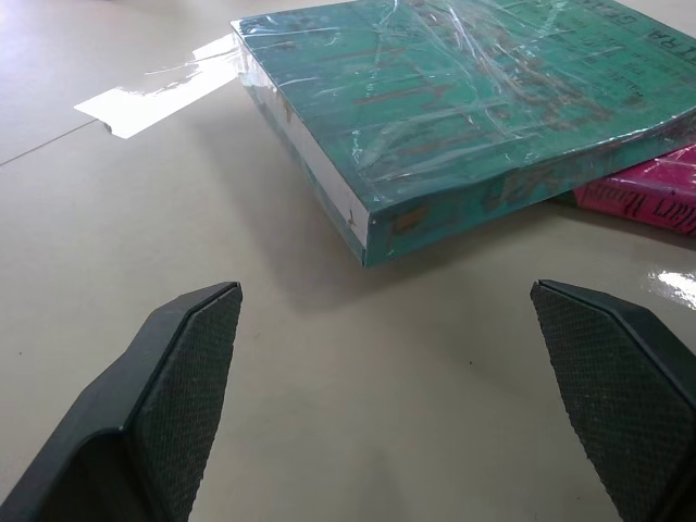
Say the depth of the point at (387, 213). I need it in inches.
approximately 5.2 in

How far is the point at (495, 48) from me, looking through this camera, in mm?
approximately 206 mm

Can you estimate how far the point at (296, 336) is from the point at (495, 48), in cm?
approximately 16.7 cm

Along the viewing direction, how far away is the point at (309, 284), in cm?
approximately 17.1 cm

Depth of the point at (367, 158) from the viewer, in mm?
approximately 146 mm

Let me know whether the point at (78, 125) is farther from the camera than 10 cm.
yes

